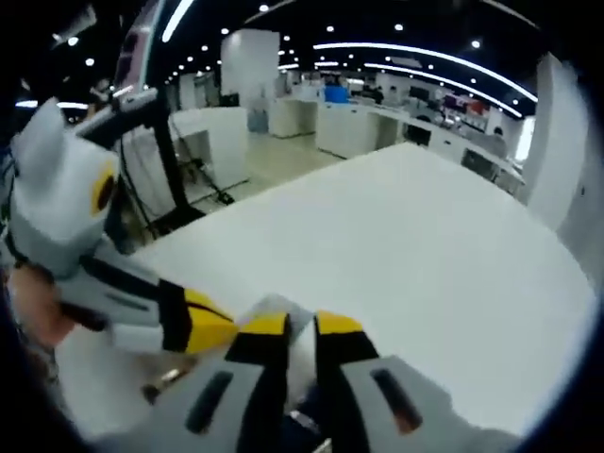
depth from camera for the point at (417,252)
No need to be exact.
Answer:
Looks like 22 centimeters.
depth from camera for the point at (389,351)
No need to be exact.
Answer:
Looks like 13 centimeters.
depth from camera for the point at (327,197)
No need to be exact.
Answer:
Looks like 31 centimeters.
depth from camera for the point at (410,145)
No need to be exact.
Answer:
Looks like 69 centimeters.
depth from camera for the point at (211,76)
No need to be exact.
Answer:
Looks like 310 centimeters.
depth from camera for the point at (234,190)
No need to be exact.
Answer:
Looks like 182 centimeters.
